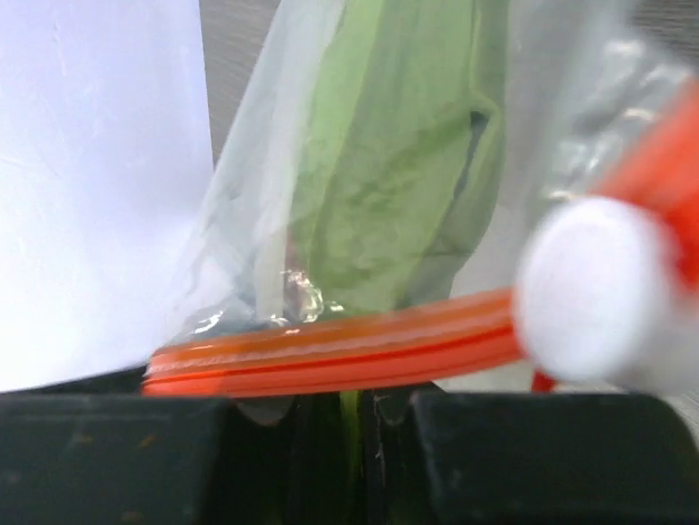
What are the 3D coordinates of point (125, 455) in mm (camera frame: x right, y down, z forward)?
(-16, 14, 31)

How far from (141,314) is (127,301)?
4.0 centimetres

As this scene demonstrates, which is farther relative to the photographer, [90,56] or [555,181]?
[90,56]

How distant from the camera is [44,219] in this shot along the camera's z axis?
643 mm

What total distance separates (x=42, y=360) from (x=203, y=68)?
1.789 ft

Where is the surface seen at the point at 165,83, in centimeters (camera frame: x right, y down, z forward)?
(-27.2, -26.5, 65.1)

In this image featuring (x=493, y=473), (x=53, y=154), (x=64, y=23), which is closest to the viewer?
(x=493, y=473)

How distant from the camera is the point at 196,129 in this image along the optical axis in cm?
70.7

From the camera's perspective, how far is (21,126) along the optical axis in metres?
0.578

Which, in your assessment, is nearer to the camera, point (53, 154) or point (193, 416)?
point (193, 416)

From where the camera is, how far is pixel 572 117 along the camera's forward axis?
0.225m

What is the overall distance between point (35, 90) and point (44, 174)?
0.114 m

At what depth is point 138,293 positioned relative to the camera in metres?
0.789

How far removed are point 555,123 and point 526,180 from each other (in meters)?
0.035

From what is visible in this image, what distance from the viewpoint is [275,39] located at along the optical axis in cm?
43.9

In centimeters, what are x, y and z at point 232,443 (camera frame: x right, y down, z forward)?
(-1.0, 1.6, 3.8)

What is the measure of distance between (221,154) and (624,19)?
0.546 m

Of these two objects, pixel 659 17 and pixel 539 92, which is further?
pixel 539 92

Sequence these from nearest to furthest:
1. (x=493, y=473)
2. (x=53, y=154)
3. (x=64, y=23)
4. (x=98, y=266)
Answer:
(x=493, y=473) → (x=64, y=23) → (x=53, y=154) → (x=98, y=266)

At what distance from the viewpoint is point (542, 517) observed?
0.028 meters

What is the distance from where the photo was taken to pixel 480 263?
1.000ft

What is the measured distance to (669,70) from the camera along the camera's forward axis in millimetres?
187

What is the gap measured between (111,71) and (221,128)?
16.5cm
